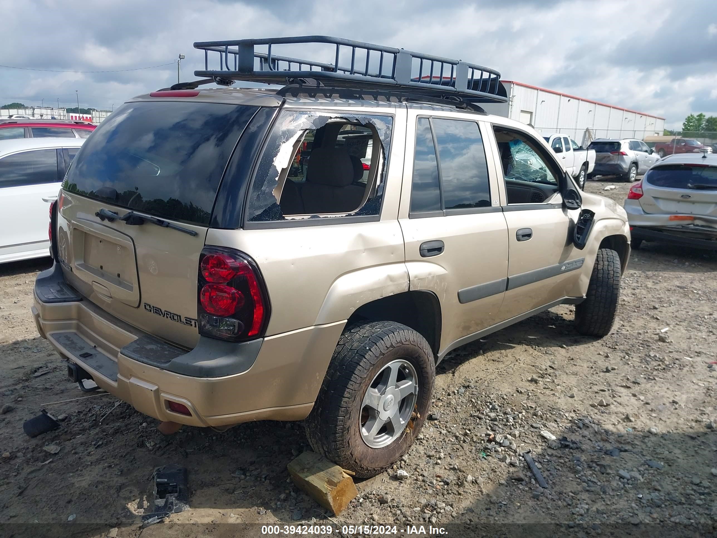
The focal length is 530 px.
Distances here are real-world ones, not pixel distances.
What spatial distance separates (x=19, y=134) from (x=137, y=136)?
9.91 meters

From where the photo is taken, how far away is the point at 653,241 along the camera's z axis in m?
8.61

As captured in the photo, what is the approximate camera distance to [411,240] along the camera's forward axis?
2879 mm

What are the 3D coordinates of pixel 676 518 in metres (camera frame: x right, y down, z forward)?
(1.60, 1.26, 2.68)

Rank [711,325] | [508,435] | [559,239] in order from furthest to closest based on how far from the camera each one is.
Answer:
[711,325] > [559,239] > [508,435]

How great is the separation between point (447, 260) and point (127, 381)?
1.81m

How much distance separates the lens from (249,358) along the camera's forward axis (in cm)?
224

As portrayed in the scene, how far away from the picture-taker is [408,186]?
2.95 metres

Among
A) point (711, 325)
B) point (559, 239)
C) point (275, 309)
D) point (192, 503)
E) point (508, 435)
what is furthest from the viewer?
point (711, 325)

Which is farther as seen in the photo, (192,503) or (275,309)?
(192,503)

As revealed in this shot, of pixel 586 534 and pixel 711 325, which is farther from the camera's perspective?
pixel 711 325

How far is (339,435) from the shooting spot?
259cm

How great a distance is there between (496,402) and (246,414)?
2009 millimetres

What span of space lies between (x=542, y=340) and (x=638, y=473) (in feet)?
6.36

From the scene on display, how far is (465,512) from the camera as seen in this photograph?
2686mm

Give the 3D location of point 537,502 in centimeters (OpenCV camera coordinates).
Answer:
(93, 121, 276)

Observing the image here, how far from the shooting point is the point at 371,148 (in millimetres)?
3258

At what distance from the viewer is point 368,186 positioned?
2812 mm

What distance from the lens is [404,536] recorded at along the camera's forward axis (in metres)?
2.53

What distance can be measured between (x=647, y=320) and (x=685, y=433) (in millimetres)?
2286

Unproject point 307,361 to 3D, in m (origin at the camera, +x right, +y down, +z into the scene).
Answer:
(-0.23, 0.42, 2.45)

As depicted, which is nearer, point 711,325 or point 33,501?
point 33,501

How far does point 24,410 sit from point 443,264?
2.86 meters
